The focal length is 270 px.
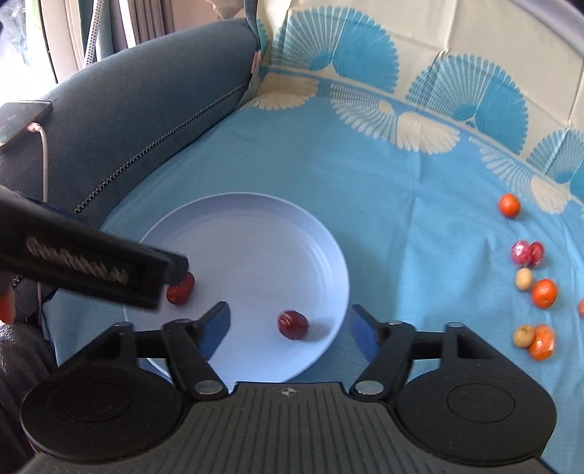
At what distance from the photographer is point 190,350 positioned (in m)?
0.07

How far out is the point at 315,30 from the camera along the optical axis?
0.41 meters

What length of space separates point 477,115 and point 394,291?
0.43 m

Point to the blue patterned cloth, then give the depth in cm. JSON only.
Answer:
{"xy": [401, 204], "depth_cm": 32.4}

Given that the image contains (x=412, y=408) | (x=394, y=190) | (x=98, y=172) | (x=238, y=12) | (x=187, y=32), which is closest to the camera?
(x=412, y=408)

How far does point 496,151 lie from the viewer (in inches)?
16.22

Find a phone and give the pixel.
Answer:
(22, 119)

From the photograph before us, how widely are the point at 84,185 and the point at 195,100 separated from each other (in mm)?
221

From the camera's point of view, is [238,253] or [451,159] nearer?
[238,253]

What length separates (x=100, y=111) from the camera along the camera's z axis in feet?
0.76

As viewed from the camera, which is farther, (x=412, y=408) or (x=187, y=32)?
(x=187, y=32)

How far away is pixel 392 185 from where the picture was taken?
34.2 cm

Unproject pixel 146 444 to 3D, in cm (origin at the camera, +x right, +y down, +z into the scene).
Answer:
(-2.7, 3.7, 3.5)

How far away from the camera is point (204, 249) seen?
0.843ft

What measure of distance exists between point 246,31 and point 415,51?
1.110 ft

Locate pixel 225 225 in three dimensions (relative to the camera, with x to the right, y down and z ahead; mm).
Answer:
(-66, -19, 273)

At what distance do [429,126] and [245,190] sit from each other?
14.71 inches

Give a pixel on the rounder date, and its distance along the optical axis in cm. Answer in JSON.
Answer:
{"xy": [292, 324], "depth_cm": 19.4}

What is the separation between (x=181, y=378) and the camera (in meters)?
0.06

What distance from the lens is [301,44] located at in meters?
0.44

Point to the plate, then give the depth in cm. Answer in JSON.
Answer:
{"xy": [255, 218], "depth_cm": 27.9}
